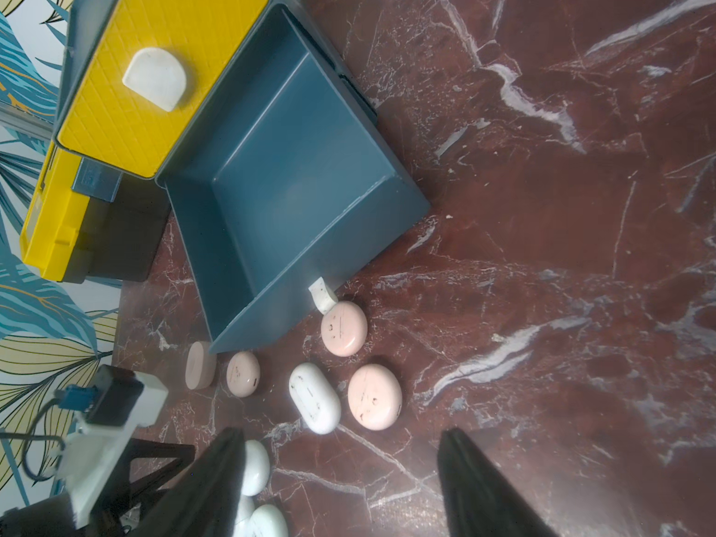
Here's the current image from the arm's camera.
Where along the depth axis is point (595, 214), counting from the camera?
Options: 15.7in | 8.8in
8.8in

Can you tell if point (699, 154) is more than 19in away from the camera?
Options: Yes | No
No

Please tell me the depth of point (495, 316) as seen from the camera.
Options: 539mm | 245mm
245mm

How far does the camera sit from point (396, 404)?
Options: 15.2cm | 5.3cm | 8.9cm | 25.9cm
25.9cm

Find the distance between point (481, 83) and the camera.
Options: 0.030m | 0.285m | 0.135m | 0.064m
0.285m

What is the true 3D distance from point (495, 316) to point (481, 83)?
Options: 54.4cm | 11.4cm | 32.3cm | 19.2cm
19.2cm

